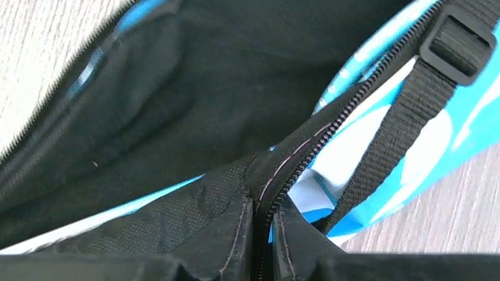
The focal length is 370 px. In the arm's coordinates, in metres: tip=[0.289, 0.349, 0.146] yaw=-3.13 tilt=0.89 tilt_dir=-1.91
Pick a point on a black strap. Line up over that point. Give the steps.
Black strap: pixel (457, 49)
Going straight down, the gripper lands at: (227, 181)
Offset right in the image ≈ 0.061 m
Offset up in the image ≈ 0.056 m
Image right, in the arm's axes = (cos(yaw), sin(yaw)) = (cos(-3.13), sin(-3.13)) = (-1.000, -0.012)
Image up, in the arm's axes = (-sin(yaw), cos(yaw)) = (0.012, -1.000)
Move = offset right × image right + offset up × image up = 0.061 × (-1.000, -0.012) + 0.056 × (0.012, -1.000) = (-0.060, -0.057) m
New position = tip + move = (0.289, 0.349) + (-0.060, -0.057) = (0.229, 0.292) m
Distance to move = √((-0.060)² + (-0.057)²) = 0.083 m
Already lined up (within 0.02 m)? 0.083 ≥ 0.02, so no
